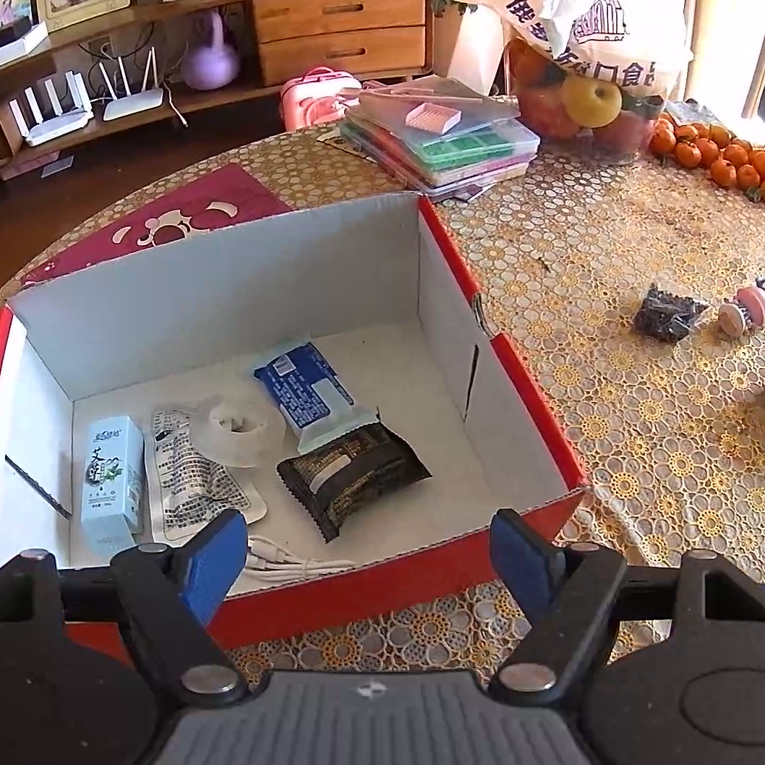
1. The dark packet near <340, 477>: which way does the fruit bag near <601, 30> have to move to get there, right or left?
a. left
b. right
a. left
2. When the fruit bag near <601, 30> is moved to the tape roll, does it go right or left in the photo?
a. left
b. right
a. left
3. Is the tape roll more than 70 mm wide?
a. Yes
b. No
b. No
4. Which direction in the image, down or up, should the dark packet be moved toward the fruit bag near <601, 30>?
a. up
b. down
a. up
